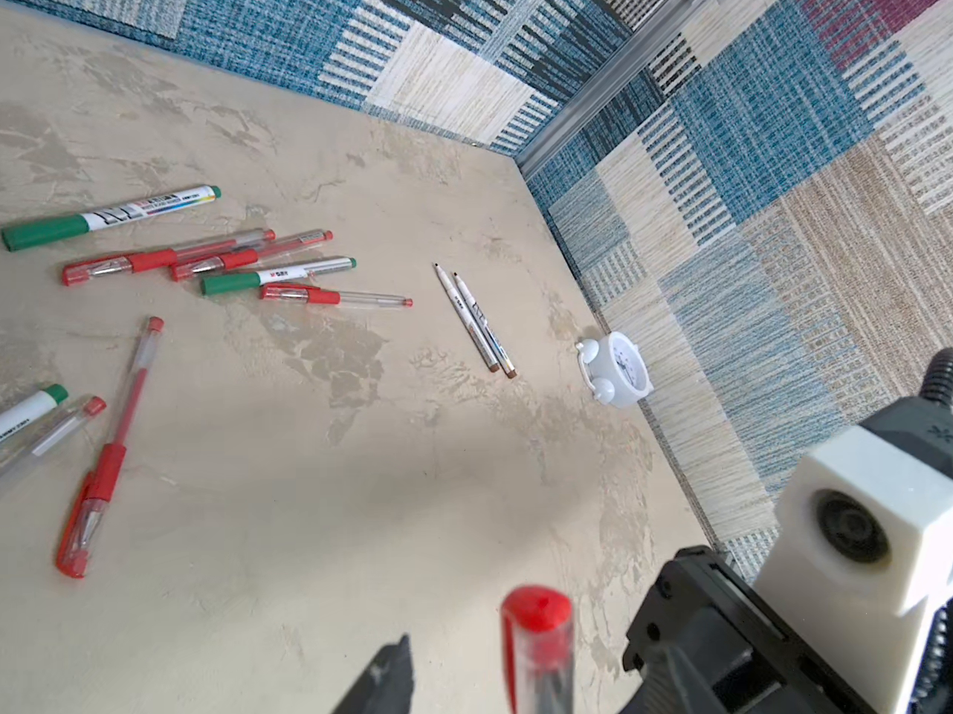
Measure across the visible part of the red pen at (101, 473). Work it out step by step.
Actual size ≈ 14.7 cm
Opposite edges: (66, 574), (157, 317)
Size in pixels = √((157 - 66)² + (574 - 317)²) = 273 px
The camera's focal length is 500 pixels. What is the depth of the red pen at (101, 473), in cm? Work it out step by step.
Distance from the camera = focal length × actual size / size in pixels = 500 × 14.7 / 273 = 26.9 cm
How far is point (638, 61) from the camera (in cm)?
77.7
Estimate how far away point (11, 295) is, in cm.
27.7
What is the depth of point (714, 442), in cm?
82.4
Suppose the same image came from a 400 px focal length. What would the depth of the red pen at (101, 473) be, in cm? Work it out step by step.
Distance from the camera = focal length × actual size / size in pixels = 400 × 14.7 / 273 = 21.5 cm
